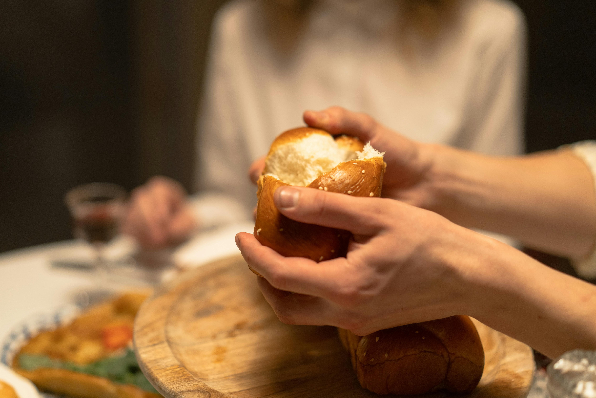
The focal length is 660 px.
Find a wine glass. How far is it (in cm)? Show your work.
Pixel: (96, 222)
Endpoints: (95, 182), (100, 296)
Apparent size = √((100 − 95)² + (296 − 182)²) = 114 px
Real size ≈ 12.5 cm
Distance from the camera = focal length × real size / apparent size = 660 × 12.5 / 114 = 72.4 cm
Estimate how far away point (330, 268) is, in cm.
40.1
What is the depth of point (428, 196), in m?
0.623
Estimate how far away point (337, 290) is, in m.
0.400
